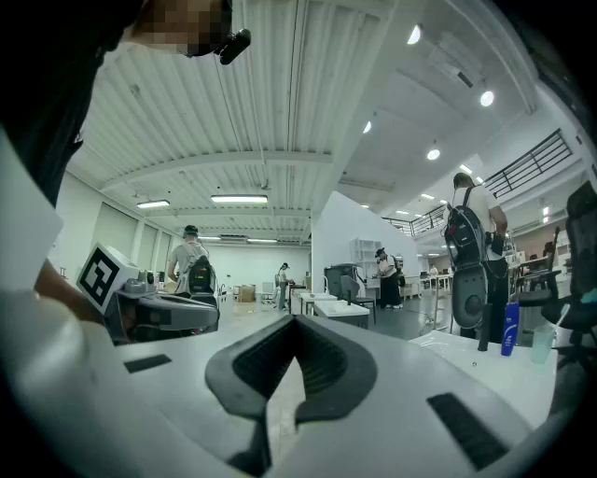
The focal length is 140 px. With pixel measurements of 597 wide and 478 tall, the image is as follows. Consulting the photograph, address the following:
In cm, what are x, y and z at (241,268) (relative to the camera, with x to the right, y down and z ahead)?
(-198.7, 82.6, 464.9)

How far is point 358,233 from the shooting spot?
12.680ft

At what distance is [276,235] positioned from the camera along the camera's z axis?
15.635 ft

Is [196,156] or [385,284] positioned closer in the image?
[196,156]

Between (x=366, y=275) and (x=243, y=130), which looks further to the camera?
(x=366, y=275)

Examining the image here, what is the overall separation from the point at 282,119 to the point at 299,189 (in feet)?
4.93

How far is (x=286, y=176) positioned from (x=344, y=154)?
1.14 meters

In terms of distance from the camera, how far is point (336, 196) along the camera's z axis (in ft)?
13.39

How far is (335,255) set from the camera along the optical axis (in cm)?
349.8

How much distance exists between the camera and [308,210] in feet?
11.82

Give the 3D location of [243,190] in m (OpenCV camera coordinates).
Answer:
(-1.129, -1.109, 2.704)

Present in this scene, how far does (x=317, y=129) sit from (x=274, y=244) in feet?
12.85

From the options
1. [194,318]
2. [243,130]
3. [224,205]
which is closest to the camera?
[194,318]

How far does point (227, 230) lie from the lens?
453.5cm

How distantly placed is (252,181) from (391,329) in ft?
11.14

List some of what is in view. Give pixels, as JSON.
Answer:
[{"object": "blue bottle", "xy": [510, 330]}]

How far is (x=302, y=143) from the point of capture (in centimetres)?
167.9

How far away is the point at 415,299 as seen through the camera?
3.46 metres
